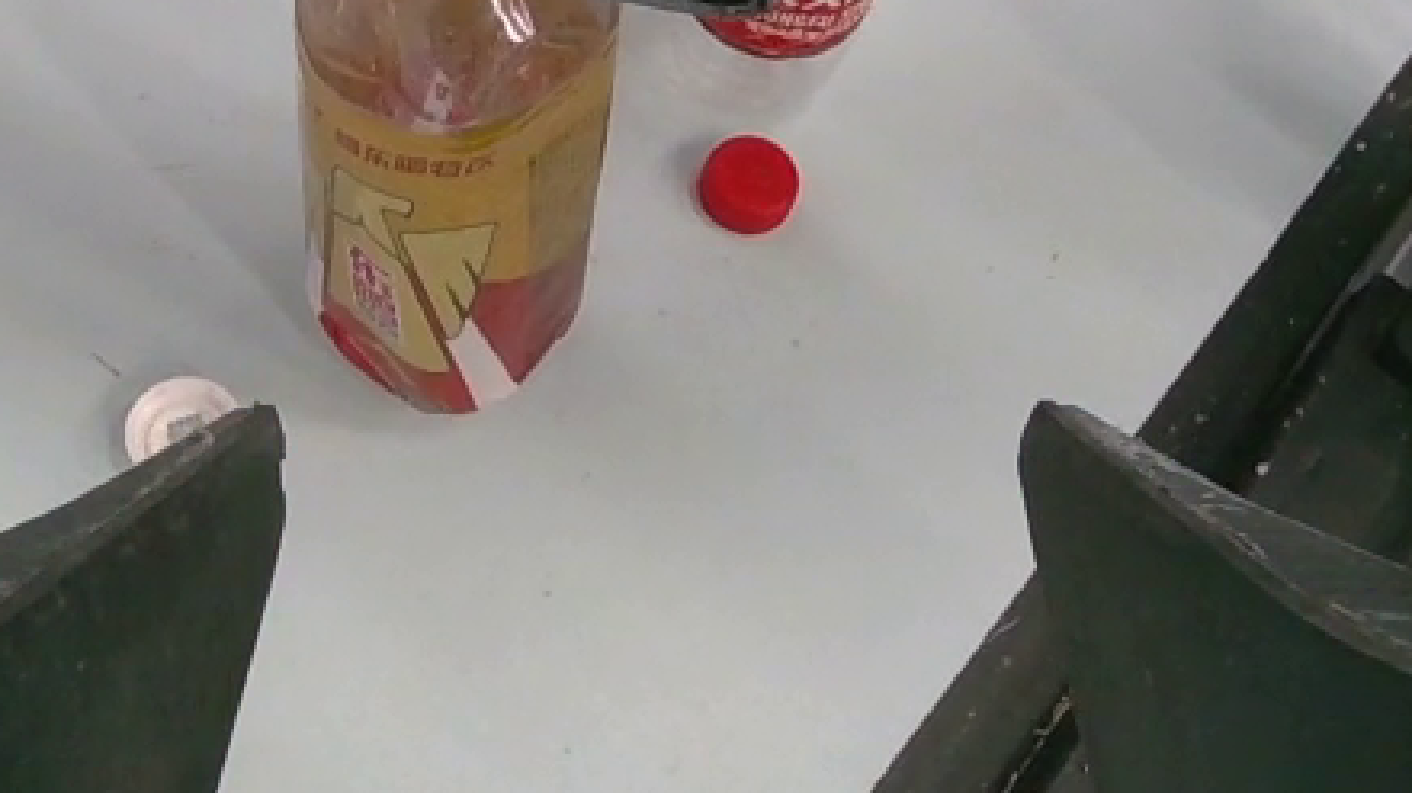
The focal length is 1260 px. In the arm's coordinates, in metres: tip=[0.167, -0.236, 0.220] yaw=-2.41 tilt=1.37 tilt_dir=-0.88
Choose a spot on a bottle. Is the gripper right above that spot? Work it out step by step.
Bottle: pixel (454, 88)
Where the gripper would land: (539, 722)
Offset right in the picture ≈ -0.030 m
Offset up in the picture ≈ 0.095 m
Picture right, in the arm's axes = (cos(yaw), sin(yaw)) = (cos(-2.41), sin(-2.41)) = (-0.744, -0.668)
Picture up, in the arm's axes = (-sin(yaw), cos(yaw)) = (0.668, -0.744)
Move = offset right × picture right + offset up × picture up = -0.030 × (-0.744, -0.668) + 0.095 × (0.668, -0.744) = (0.086, -0.051) m
Goal = tip + move = (0.167, -0.236) + (0.086, -0.051) = (0.253, -0.287) m
Distance to move = √(0.086² + (-0.051)²) = 0.100 m
Lined up (within 0.02 m)? 0.100 ≥ 0.02, so no
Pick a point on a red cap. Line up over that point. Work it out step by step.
Red cap: pixel (746, 184)
Where the gripper would land: (539, 722)
Offset right in the picture ≈ 0.059 m
Offset up in the picture ≈ 0.165 m
Picture right, in the arm's axes = (cos(yaw), sin(yaw)) = (cos(-2.41), sin(-2.41)) = (-0.744, -0.668)
Picture up, in the arm's axes = (-sin(yaw), cos(yaw)) = (0.668, -0.744)
Move = offset right × picture right + offset up × picture up = 0.059 × (-0.744, -0.668) + 0.165 × (0.668, -0.744) = (0.066, -0.162) m
Goal = tip + move = (0.167, -0.236) + (0.066, -0.162) = (0.233, -0.398) m
Distance to move = √(0.066² + (-0.162)²) = 0.175 m
Lined up before moving (within 0.02 m)? 0.175 ≥ 0.02, so no
